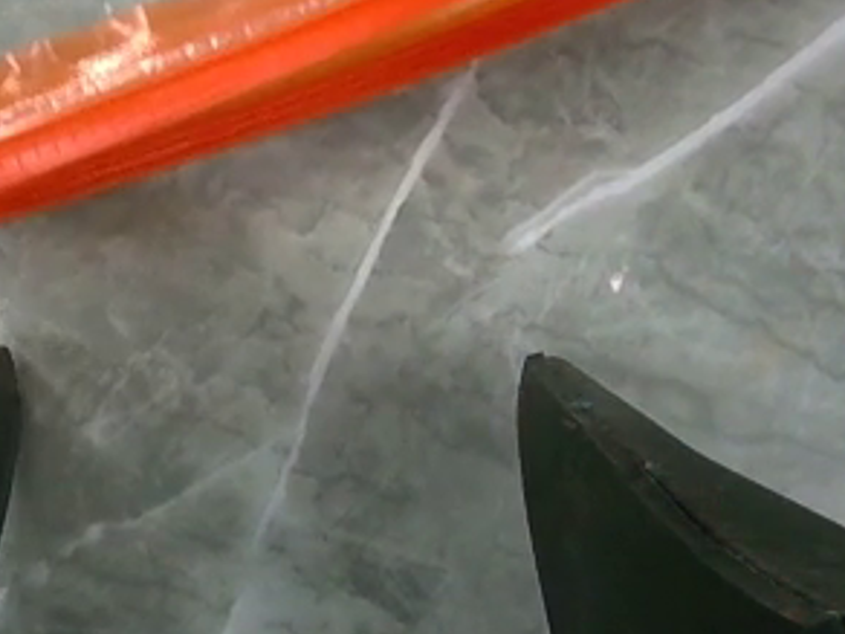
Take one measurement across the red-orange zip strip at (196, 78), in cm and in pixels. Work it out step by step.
Physical span ~ 2.1 cm
Edge pixels: (169, 0), (220, 148)
Span in pixels = sqrt((220 - 169)**2 + (148 - 0)**2) = 157 px
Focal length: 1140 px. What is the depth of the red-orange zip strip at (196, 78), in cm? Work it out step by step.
Distance = focal length * physical span / span in pixels = 1140 * 2.1 / 157 = 15.2 cm
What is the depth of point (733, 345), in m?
0.159
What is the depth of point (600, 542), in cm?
10.9
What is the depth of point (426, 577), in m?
0.159
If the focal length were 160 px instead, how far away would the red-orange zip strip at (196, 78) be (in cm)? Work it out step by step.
Distance = focal length * physical span / span in pixels = 160 * 2.1 / 157 = 2.1 cm
